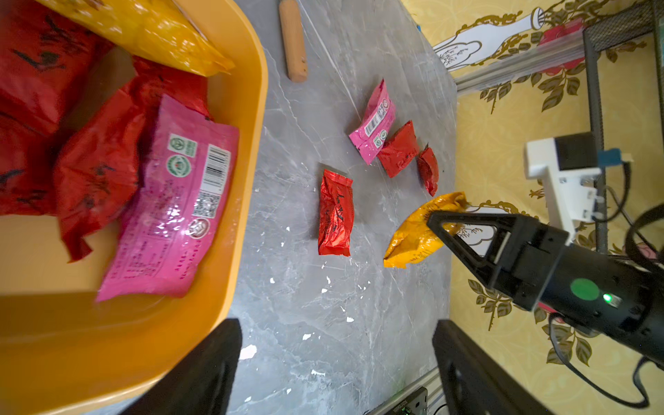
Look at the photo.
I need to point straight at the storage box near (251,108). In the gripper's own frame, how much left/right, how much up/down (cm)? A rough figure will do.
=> 7 centimeters to the left, 7 centimeters up
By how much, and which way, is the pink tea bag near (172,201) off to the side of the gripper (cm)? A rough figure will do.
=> 11 centimeters to the left
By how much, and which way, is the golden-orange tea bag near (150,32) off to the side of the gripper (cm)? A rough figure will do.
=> 11 centimeters to the left
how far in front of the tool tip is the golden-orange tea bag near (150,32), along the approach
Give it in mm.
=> about 106 millimeters
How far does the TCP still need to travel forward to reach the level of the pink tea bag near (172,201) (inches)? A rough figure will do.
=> about 3 inches
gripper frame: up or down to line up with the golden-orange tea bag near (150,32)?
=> up
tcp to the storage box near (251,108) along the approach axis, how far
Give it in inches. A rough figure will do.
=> about 5 inches
